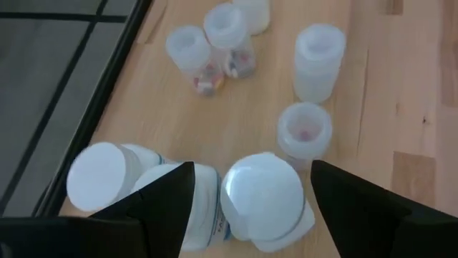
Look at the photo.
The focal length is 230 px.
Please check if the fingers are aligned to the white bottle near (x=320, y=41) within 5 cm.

no

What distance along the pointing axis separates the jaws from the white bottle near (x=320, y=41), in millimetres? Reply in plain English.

The axial distance from the jaws to the white bottle near (x=320, y=41) is 71 mm.

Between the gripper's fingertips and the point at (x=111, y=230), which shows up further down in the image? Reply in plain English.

The point at (x=111, y=230) is further down in the image.

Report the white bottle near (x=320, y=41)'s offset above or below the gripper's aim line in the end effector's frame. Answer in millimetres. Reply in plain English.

The gripper's vertical error to the white bottle near (x=320, y=41), expressed in its own frame, is 59 mm up.

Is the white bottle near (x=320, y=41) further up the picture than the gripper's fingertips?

Yes.

